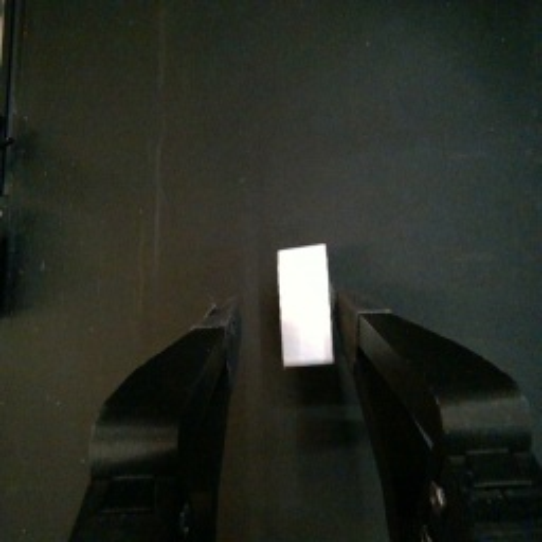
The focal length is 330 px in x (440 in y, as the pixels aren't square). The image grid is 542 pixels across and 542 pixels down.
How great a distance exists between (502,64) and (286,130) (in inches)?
4.08

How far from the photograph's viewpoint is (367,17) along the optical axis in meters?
0.168

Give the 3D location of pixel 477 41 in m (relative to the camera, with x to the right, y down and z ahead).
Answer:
(0.098, -0.082, 0.158)

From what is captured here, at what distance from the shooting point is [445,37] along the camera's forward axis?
0.160 meters

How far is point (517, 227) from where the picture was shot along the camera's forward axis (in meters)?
0.144

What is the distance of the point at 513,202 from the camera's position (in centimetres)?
14.6

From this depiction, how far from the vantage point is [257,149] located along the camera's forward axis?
0.553 feet

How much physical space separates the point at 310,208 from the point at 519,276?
0.093m

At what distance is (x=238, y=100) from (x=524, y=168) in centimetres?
13.7

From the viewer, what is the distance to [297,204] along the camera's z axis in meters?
0.161

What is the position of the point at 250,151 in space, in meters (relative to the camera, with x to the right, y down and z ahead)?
(-0.011, -0.045, 0.169)

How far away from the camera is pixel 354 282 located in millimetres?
152

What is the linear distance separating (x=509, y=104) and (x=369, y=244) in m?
0.081

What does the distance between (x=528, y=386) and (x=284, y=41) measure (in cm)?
16.5

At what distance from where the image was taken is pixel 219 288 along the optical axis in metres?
0.162

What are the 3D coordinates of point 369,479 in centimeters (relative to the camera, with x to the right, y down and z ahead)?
(4.1, 6.7, 14.0)

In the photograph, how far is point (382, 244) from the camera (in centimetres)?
15.2
